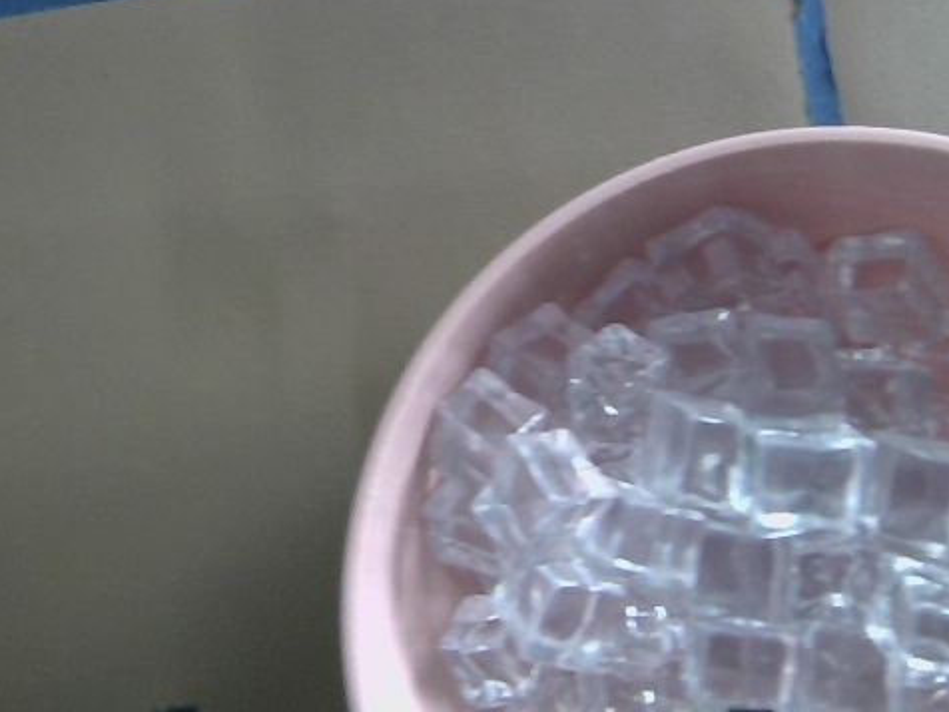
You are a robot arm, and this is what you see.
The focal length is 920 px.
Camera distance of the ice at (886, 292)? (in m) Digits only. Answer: 0.238
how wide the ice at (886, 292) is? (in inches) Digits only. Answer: 1.2
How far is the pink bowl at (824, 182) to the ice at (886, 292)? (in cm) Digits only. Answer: 4.2
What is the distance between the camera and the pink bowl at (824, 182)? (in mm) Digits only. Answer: 219
